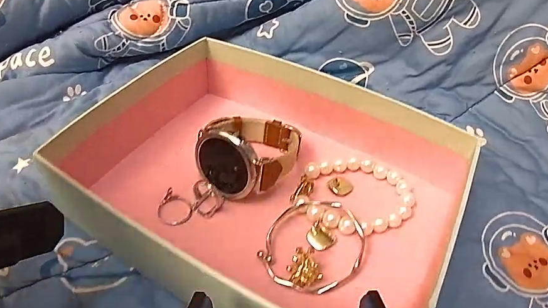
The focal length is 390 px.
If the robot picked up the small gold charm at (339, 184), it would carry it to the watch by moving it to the left in the frame.
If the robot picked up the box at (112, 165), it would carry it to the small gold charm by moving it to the right in the frame.
